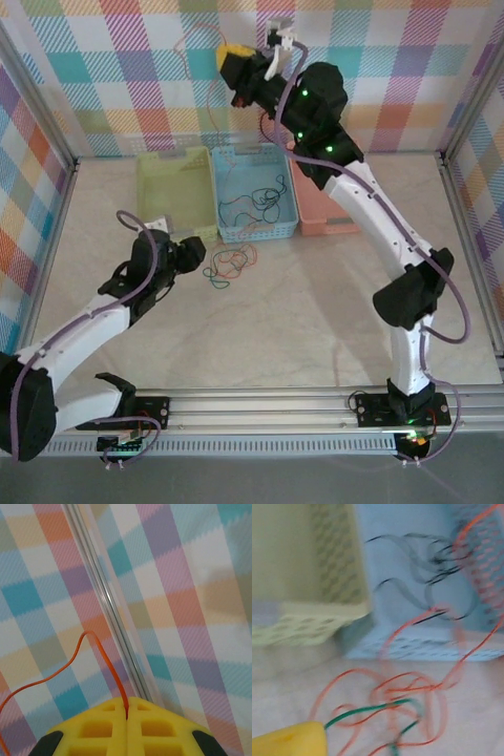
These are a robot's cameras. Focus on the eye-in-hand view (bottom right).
Input: pixel [449, 748] further from lens than pixel [501, 597]
Output: no
Input: distance camera pixel [404, 554]
Report lengths in m.
Output: 0.388 m
Input: Camera-to-pixel [258, 564] range? Report lengths in m.
Output: 0.290 m
Input: How far is pixel [340, 680] from where the picture was taken? Report lengths in m.
Output: 0.282 m
